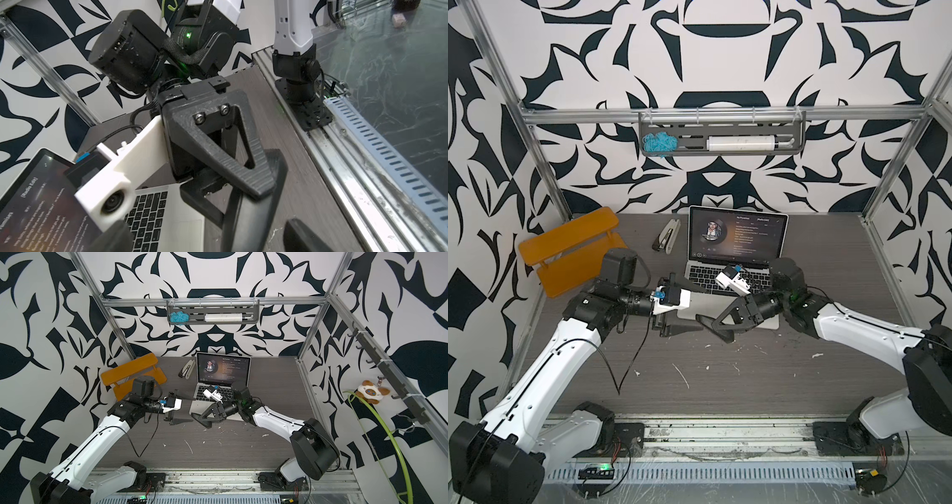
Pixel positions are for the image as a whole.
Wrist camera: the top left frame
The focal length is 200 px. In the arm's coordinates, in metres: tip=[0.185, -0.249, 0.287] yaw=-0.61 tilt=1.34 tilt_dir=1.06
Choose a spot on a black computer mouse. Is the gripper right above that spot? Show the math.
Black computer mouse: at (249, 225)
Going straight down, the gripper lands at: (218, 246)
Error right in the picture ≈ 0.020 m
Error up in the picture ≈ 0.005 m
Picture right, in the arm's axes = (cos(yaw), sin(yaw)) = (cos(-0.61), sin(-0.61)) = (0.820, -0.573)
Picture up, in the arm's axes = (-sin(yaw), cos(yaw)) = (0.573, 0.820)
Move = error right · picture right + error up · picture up = 0.020 · (0.820, -0.573) + 0.005 · (0.573, 0.820) = (0.019, -0.007) m
Target = tip + move = (0.185, -0.249) + (0.019, -0.007) = (0.204, -0.256) m
Length of the move = √(0.019² + (-0.007)²) = 0.02025 m
Lined up (within 0.02 m)? 0.02025 ≥ 0.02, so no
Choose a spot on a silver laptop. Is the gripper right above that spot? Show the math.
Silver laptop: at (169, 241)
Going straight down, the gripper lands at: (218, 246)
Error right in the picture ≈ -0.175 m
Error up in the picture ≈ 0.104 m
Picture right, in the arm's axes = (cos(yaw), sin(yaw)) = (cos(-0.61), sin(-0.61)) = (0.820, -0.573)
Picture up, in the arm's axes = (-sin(yaw), cos(yaw)) = (0.573, 0.820)
Move = error right · picture right + error up · picture up = -0.175 · (0.820, -0.573) + 0.104 · (0.573, 0.820) = (-0.084, 0.186) m
Target = tip + move = (0.185, -0.249) + (-0.084, 0.186) = (0.101, -0.063) m
Length of the move = √((-0.084)² + 0.186²) = 0.204 m
Lined up (within 0.02 m)? 0.204 ≥ 0.02, so no
